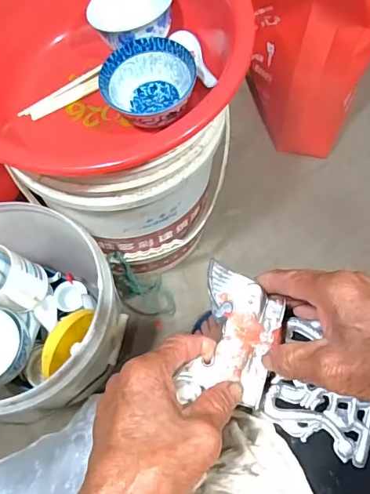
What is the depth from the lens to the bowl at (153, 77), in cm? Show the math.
Opposite edges: (98, 82), (195, 82)
True span across the line of sight ≈ 11.7 cm
Span in the image = 195 - 98 = 97 px
Focal length ≈ 450 px
Distance = focal length × true span / span in the image = 450 × 11.7 / 97 = 54.3 cm
